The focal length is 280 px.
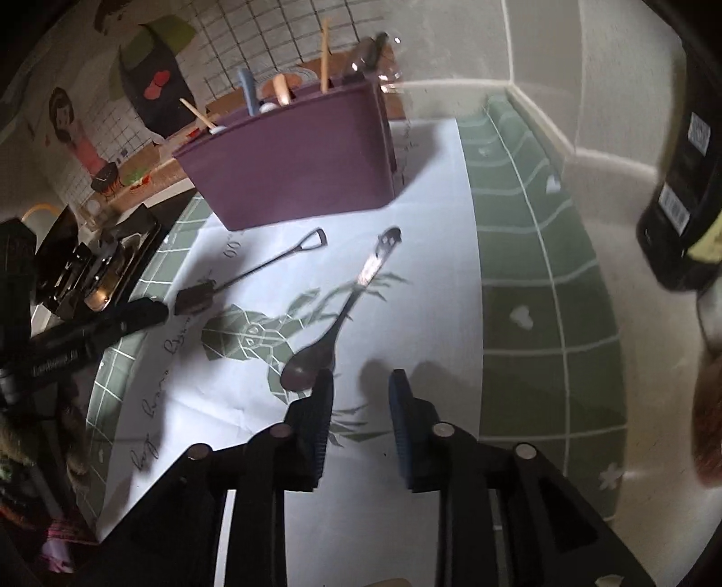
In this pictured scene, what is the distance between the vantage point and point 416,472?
65mm

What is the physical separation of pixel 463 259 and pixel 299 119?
148 millimetres

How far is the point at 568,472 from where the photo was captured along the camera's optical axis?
3.47 inches

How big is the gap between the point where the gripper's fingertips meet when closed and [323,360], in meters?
0.04

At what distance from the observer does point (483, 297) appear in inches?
6.21

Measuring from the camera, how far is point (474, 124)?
267 millimetres

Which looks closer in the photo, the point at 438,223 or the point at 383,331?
the point at 383,331

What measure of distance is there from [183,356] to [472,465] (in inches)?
8.75

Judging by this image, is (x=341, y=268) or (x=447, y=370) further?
(x=341, y=268)

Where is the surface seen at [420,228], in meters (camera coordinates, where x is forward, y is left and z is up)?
(0.200, -0.045, 0.058)

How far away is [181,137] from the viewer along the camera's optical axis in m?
0.37

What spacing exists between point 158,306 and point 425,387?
0.18 metres

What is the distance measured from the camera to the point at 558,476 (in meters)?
0.05

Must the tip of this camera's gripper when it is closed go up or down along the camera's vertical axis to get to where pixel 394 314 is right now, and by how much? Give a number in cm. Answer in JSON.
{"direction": "up", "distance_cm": 3.2}

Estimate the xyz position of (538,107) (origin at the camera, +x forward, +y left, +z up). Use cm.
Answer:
(17.8, -17.5, 19.7)

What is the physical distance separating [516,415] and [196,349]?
0.744 feet

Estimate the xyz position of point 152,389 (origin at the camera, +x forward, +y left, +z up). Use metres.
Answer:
(0.185, 0.182, -0.072)

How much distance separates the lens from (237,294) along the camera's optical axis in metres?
0.21

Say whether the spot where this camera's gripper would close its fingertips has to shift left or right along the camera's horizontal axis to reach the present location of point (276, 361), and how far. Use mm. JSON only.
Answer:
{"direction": "left", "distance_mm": 55}

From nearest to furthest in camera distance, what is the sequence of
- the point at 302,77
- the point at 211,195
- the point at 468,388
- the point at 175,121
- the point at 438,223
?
the point at 468,388 < the point at 438,223 < the point at 211,195 < the point at 302,77 < the point at 175,121

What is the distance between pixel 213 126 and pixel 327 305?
0.763 feet

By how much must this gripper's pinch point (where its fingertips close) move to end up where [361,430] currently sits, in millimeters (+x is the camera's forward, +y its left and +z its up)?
(6, 1, -28)

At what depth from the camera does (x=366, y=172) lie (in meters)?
0.19

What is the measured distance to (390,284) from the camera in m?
0.18

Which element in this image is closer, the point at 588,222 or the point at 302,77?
the point at 588,222

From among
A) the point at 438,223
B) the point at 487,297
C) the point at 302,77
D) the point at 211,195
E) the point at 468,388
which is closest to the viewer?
the point at 468,388

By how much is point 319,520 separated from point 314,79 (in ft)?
1.49
